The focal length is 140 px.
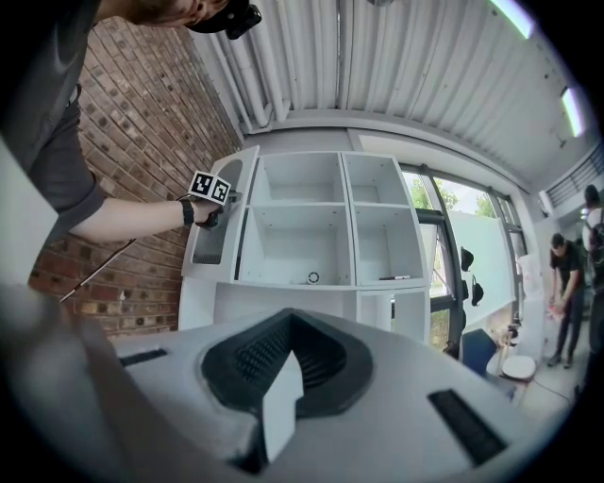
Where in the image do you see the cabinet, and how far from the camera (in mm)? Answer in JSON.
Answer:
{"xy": [303, 218], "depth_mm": 658}

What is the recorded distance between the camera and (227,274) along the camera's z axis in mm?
462

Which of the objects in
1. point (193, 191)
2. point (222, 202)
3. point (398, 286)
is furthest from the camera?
point (398, 286)

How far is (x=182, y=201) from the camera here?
29.8 cm

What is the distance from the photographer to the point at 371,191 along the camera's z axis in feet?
2.654

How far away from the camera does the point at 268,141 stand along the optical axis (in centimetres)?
121.1

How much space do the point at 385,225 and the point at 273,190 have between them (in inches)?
27.50

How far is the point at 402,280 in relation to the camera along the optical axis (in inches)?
16.52

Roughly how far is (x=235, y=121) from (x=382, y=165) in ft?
4.260

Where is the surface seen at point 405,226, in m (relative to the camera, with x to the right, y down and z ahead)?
(0.474, -0.060, 0.538)

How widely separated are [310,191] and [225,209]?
1.928ft

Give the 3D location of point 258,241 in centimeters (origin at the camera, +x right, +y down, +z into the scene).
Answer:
(-18.5, 0.7, 65.1)

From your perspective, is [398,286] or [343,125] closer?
[398,286]

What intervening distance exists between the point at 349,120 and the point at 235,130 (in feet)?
3.535

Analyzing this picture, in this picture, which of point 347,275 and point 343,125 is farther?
point 343,125

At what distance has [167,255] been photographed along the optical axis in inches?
20.98

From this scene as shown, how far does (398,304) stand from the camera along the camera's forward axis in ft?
1.826

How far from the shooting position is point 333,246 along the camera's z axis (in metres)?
0.720
